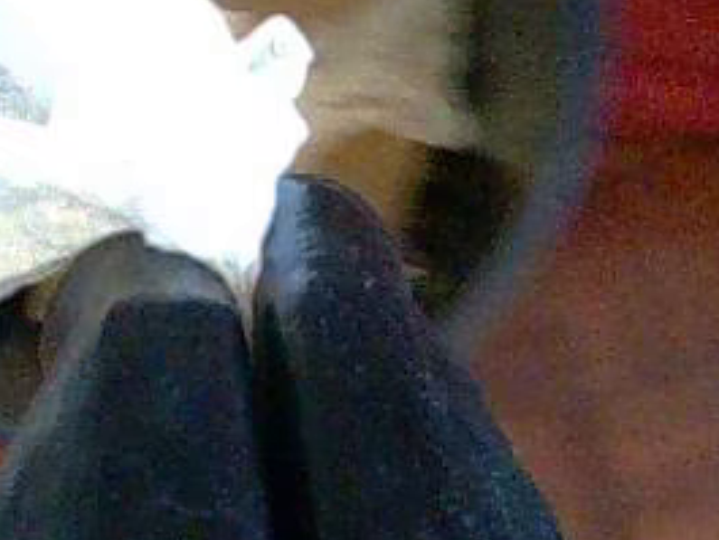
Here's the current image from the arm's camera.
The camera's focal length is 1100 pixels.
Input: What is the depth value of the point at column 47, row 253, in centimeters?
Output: 8.4 centimeters
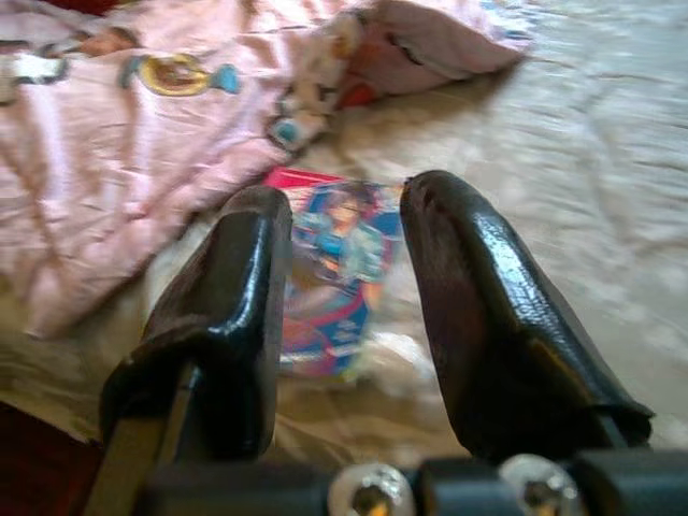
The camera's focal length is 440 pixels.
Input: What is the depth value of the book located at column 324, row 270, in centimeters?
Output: 35.4 centimeters
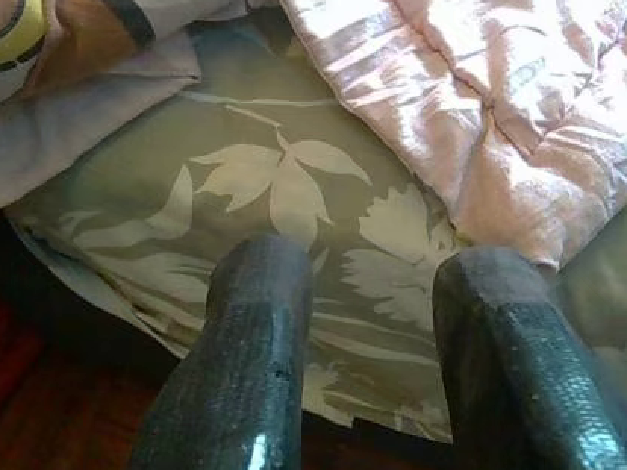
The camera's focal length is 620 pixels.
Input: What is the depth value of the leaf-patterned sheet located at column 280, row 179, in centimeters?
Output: 30.4 centimeters
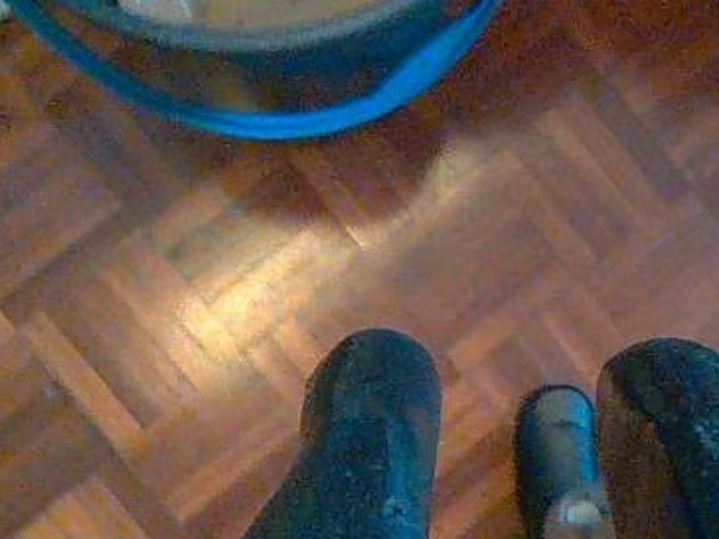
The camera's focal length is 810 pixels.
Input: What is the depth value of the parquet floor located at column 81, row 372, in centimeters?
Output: 66.4 centimeters
